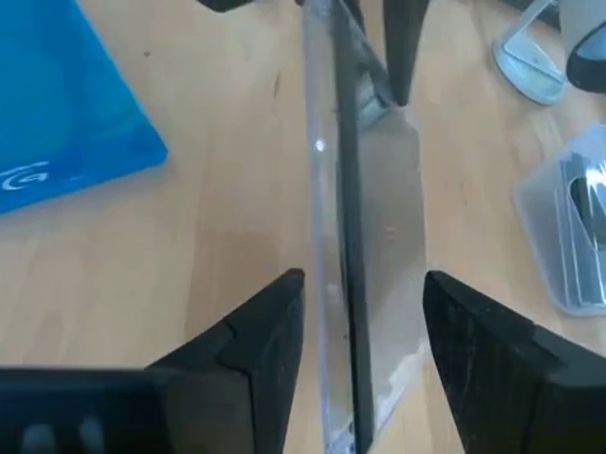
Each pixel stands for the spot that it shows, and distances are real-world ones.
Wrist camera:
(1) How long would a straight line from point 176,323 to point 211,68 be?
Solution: roughly 17.2 cm
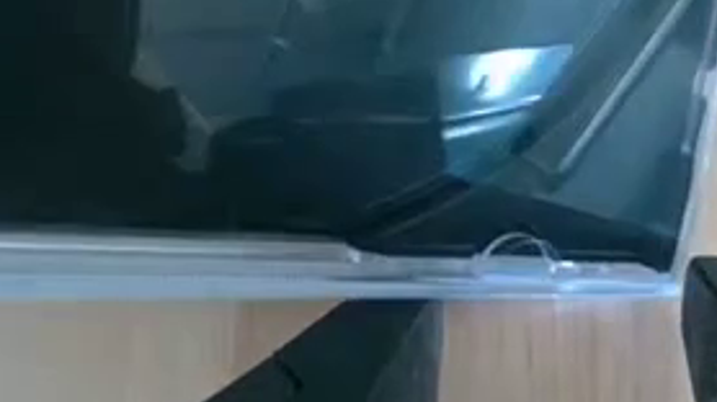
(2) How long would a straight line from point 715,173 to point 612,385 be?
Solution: roughly 3.4 cm
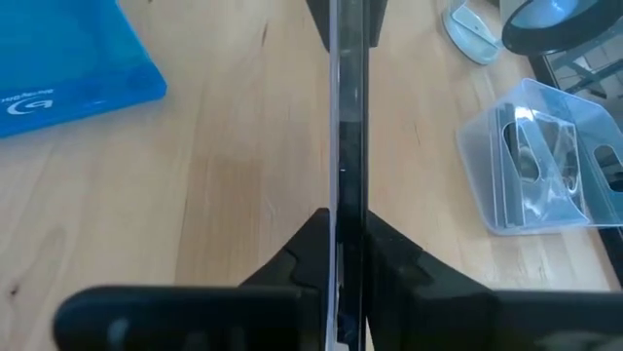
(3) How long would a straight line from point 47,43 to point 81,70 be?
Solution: roughly 2.2 cm
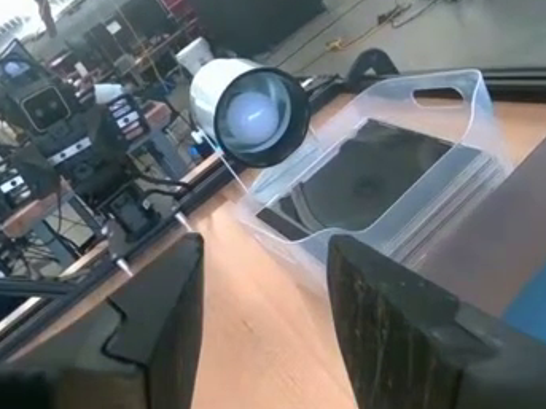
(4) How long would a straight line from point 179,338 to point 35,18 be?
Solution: roughly 461.9 cm
